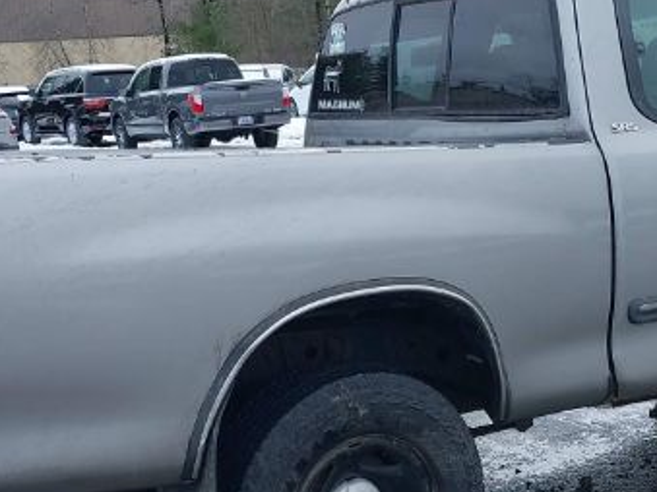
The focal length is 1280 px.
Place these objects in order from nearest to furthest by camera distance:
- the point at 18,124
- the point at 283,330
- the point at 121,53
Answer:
the point at 283,330
the point at 18,124
the point at 121,53

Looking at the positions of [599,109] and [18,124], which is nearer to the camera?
[599,109]

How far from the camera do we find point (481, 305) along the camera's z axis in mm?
3836

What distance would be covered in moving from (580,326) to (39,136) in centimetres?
3126

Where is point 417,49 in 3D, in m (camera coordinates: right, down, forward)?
(0.35, -0.76, 5.03)

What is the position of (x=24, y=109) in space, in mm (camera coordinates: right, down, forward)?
(-8008, -3568, 34834)

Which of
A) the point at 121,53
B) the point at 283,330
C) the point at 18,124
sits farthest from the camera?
the point at 121,53

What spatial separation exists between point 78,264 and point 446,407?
125 cm

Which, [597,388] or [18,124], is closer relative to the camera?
[597,388]

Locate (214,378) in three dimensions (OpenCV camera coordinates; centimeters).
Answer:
(-31, 36, 346)

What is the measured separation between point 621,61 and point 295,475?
180cm

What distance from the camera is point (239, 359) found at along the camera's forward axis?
3483 mm

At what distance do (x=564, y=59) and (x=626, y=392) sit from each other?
113cm

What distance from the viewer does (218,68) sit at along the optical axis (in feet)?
85.1

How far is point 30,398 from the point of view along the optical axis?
3.26m

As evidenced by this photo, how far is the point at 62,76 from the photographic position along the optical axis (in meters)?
32.5

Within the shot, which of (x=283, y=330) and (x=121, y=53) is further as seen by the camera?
(x=121, y=53)

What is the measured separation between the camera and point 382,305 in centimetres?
382

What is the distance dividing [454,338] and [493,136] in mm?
778

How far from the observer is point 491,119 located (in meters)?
4.55

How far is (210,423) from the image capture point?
3462 millimetres

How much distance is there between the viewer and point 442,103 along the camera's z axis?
485cm

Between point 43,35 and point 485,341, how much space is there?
57878mm
